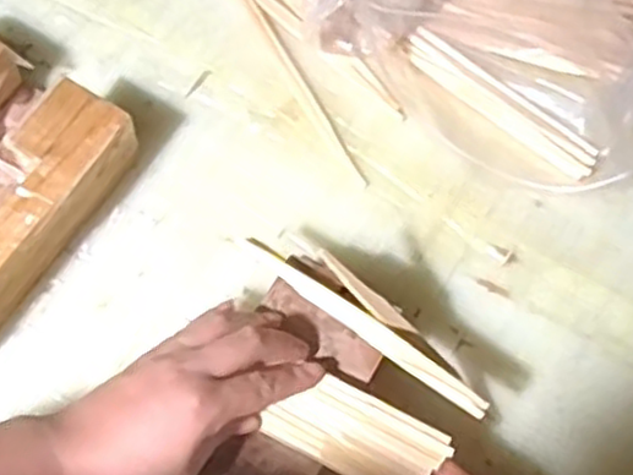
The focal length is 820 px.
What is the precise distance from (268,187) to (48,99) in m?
0.171

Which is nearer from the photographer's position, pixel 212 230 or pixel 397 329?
pixel 397 329

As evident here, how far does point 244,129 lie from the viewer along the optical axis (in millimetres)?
628

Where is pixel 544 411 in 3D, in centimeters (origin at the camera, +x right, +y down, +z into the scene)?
(14.9, 11.5, 56.2)

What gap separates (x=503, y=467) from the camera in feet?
1.800

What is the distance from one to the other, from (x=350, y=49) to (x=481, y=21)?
0.356 feet

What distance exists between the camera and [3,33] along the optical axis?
642 millimetres

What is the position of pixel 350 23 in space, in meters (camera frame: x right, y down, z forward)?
(0.026, -0.170, 0.648)

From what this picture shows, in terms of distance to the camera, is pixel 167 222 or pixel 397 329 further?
pixel 167 222

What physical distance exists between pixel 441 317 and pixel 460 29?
9.27 inches

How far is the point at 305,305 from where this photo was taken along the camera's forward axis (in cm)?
51.5

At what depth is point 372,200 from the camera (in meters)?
0.613

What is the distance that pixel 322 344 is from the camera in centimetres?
50.6

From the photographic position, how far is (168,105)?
630 mm

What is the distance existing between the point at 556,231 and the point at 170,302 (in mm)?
285

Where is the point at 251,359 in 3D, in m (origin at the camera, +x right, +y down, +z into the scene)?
(-0.037, 0.066, 0.453)

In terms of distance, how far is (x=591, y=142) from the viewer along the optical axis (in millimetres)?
635

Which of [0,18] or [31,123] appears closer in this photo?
[31,123]

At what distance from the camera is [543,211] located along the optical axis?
2.035 ft

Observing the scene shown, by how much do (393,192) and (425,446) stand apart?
20.4 centimetres

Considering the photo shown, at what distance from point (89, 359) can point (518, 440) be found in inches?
11.42
